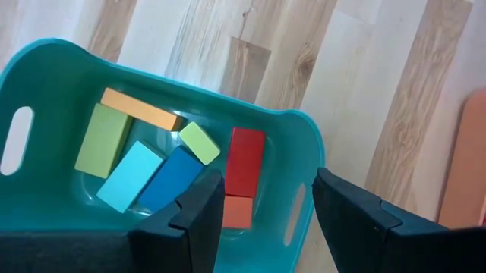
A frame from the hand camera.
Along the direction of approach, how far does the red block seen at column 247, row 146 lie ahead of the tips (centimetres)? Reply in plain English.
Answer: The red block seen at column 247, row 146: 10.8 cm.
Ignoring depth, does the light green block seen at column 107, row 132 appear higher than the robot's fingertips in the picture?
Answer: Yes.
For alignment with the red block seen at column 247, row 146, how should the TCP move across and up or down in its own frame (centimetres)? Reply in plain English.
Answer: Go 0.9 cm to the left and 2.6 cm down.
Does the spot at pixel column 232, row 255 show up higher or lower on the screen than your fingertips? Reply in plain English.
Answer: The spot at pixel column 232, row 255 is lower in the picture.
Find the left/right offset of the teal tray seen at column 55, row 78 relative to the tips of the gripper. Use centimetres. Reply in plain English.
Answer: Something like 14.5 cm to the left.
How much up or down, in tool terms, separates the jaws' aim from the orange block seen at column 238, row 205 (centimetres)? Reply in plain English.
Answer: Shift 7.4 cm down to line up.
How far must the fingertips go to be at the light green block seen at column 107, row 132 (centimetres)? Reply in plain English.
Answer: The gap is 16.5 cm.
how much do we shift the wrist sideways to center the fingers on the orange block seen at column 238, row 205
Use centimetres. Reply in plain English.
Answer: Around 1.6 cm to the left.
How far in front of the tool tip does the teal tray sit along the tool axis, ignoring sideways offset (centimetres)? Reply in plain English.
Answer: 7.9 cm forward.
